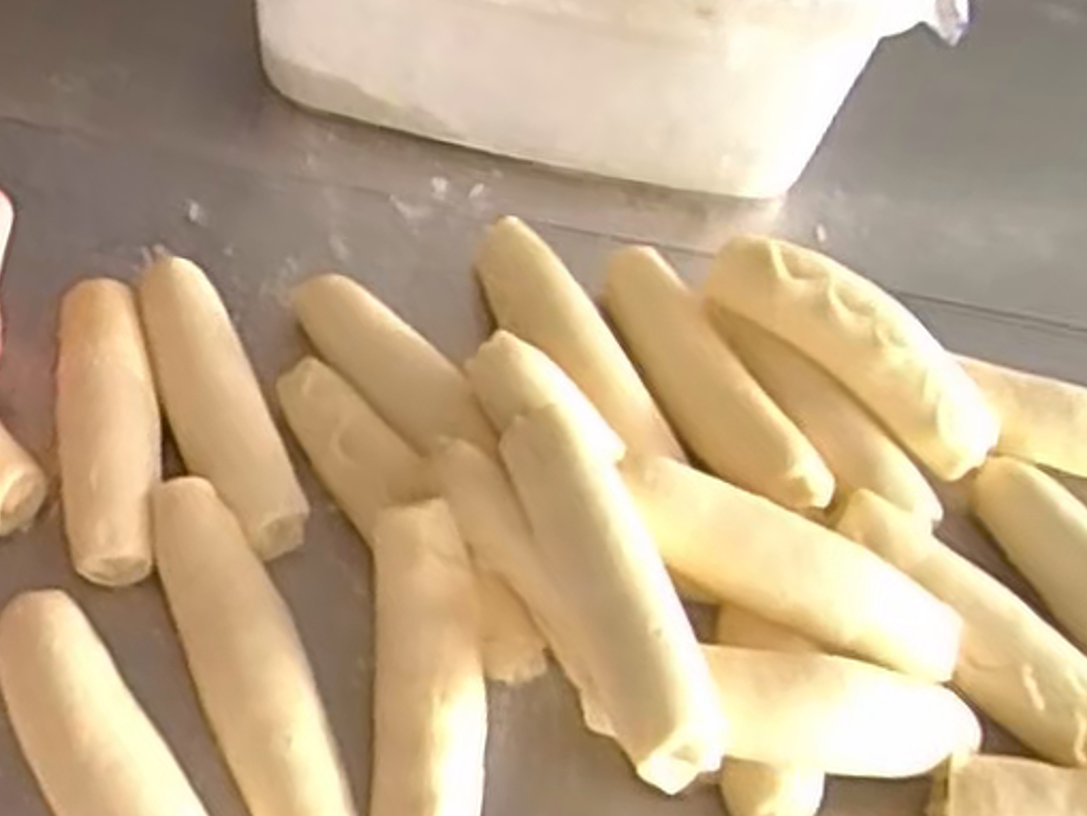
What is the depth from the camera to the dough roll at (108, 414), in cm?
43.2
